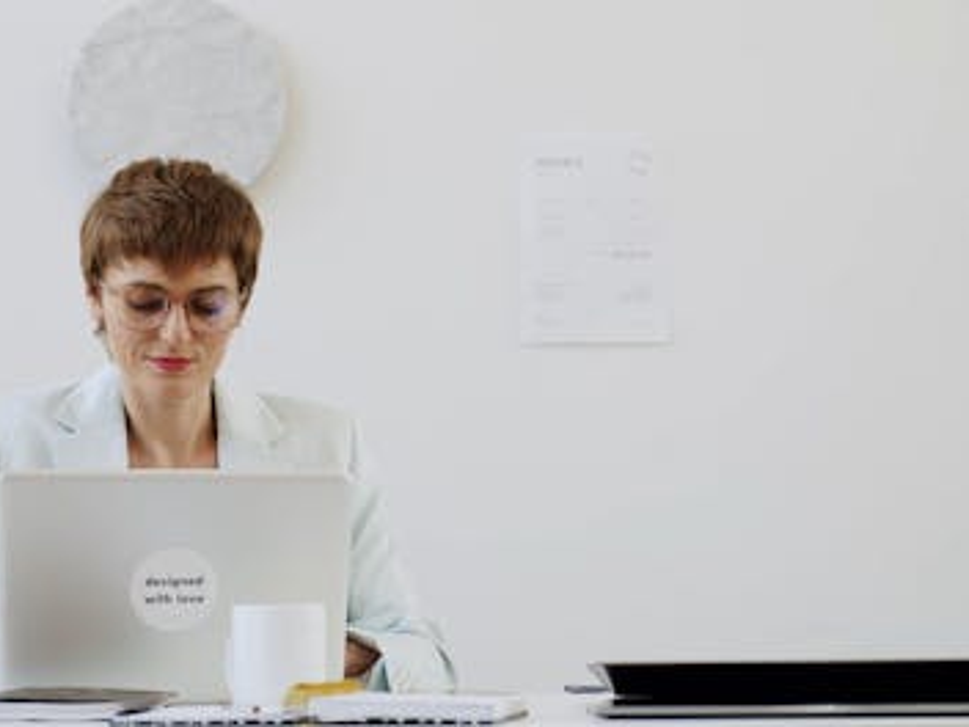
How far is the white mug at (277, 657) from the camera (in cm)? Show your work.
Edges: (277, 603), (277, 711)
Actual span ≈ 9.2 cm
Span in the image = 711 - 603 = 108 px
Focal length ≈ 2940 px
Distance = focal length · actual span / span in the image = 2940 · 9.2 / 108 = 250.4 cm
